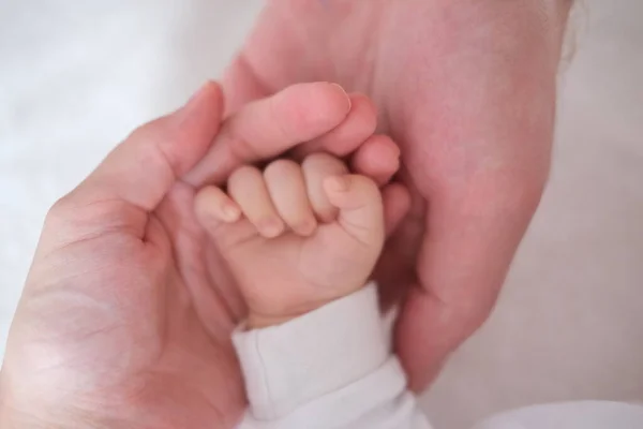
depth reading for the white sleeve cuff near (312,354)	361 millimeters
